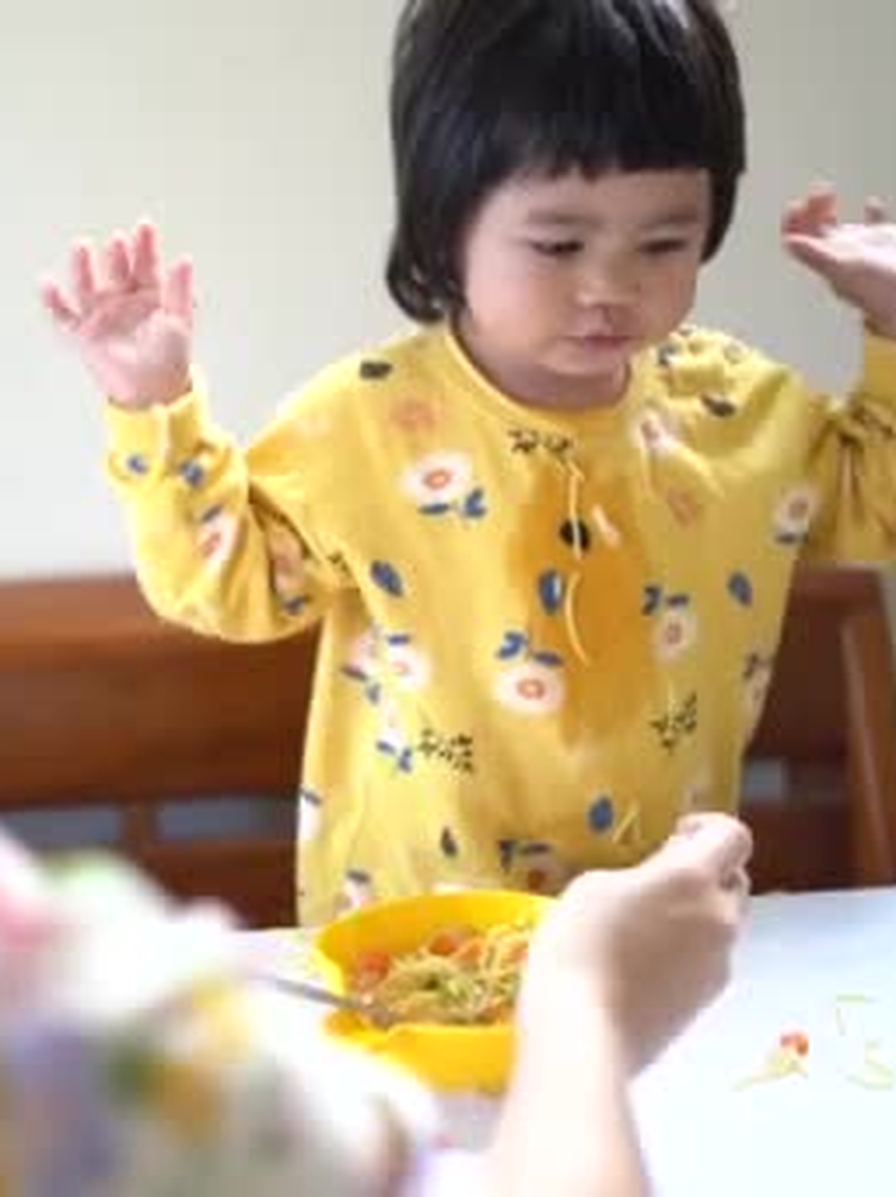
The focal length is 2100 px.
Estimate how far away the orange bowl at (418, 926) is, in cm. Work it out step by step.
Edge pixels: (326, 925), (532, 925)
True span ≈ 10.4 cm
Span in the image = 532 - 326 = 206 px
Distance from the camera = focal length × true span / span in the image = 2100 × 10.4 / 206 = 106.0 cm
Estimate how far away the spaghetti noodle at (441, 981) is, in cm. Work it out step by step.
Edge pixels: (348, 993), (521, 975)
True span ≈ 8.8 cm
Span in the image = √((521 - 348)² + (993 - 975)²) = 174 px
Distance from the camera = focal length × true span / span in the image = 2100 × 8.8 / 174 = 106.2 cm
